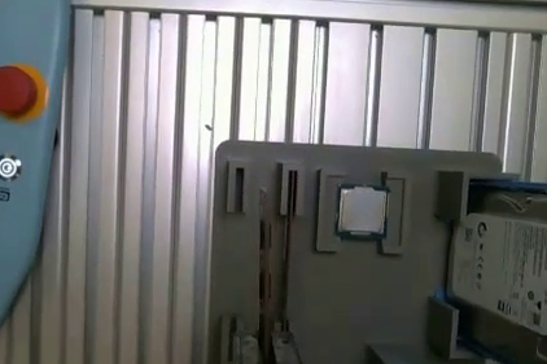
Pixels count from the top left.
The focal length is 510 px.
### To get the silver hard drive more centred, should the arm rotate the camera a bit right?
yes

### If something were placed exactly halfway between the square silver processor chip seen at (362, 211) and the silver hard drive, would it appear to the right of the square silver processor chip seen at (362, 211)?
yes

